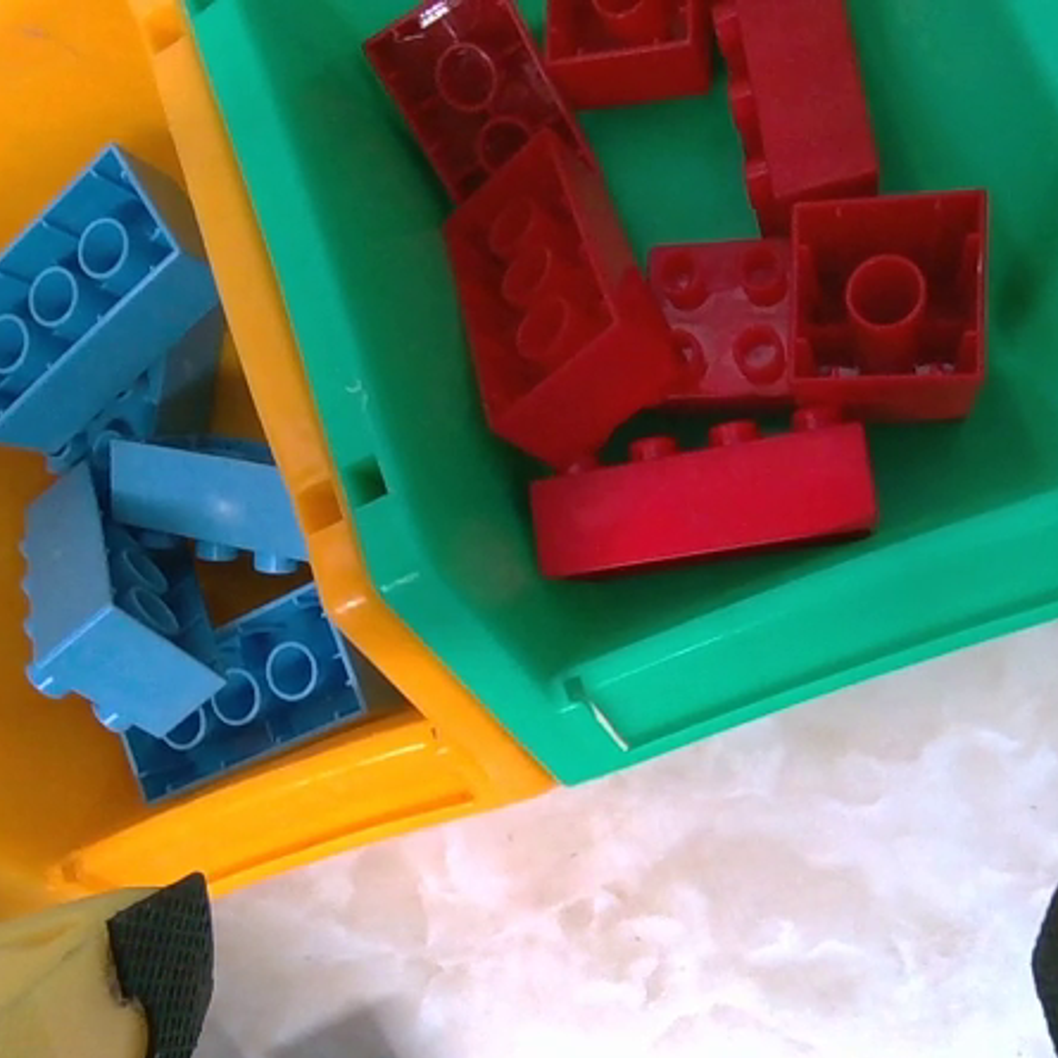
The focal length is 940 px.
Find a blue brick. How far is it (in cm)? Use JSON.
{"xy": [219, 498], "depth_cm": 20.1}
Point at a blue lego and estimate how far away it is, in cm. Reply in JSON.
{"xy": [98, 291], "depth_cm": 20.2}
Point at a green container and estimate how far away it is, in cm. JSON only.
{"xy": [1044, 509], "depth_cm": 14.6}
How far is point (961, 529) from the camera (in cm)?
15.0
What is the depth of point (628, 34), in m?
0.191
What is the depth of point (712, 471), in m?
0.172
